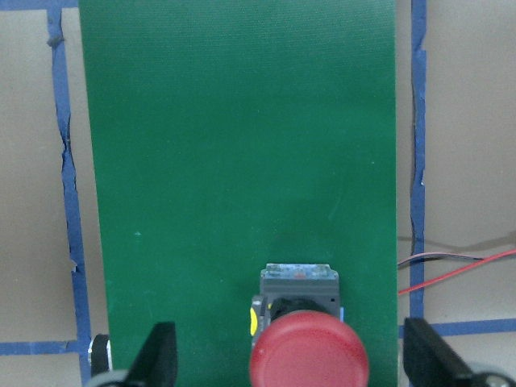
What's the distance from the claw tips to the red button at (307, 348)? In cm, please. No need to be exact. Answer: 2
